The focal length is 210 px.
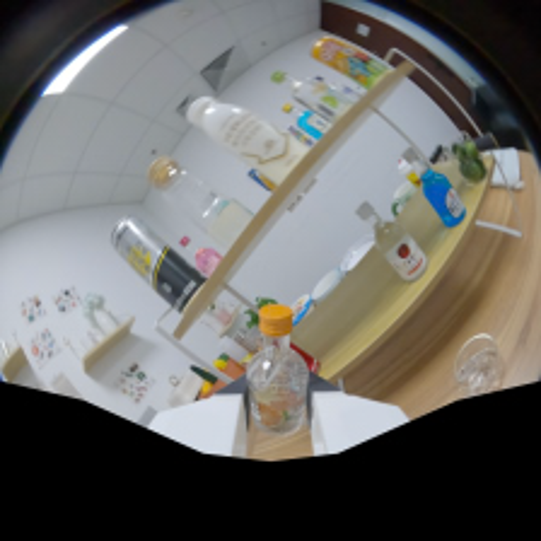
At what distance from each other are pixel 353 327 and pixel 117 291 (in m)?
1.31

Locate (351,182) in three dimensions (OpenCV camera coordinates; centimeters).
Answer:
(77.1, -85.7, 178.4)

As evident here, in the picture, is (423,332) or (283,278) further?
(283,278)

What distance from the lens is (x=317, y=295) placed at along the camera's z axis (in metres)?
0.62

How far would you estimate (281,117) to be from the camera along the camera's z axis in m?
1.68

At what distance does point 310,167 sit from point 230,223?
0.302 feet

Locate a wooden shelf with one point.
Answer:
(303, 182)

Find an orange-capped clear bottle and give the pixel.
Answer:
(276, 375)

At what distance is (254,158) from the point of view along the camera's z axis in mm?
180

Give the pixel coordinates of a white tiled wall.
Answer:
[85, 182]

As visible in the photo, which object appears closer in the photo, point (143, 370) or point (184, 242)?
point (184, 242)

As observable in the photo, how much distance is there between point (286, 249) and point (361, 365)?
1.72m

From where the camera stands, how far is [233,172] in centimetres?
190.4

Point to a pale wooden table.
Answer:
(484, 303)

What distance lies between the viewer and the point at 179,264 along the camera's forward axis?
0.23 m

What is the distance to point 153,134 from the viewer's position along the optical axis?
1421 mm

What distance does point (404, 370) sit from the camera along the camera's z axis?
27.4 cm

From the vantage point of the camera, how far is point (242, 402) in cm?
9.9

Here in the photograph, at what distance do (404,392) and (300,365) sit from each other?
273mm

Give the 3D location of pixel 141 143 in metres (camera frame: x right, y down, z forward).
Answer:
(-1.194, -1.187, 1.386)

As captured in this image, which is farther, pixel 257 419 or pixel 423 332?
pixel 423 332
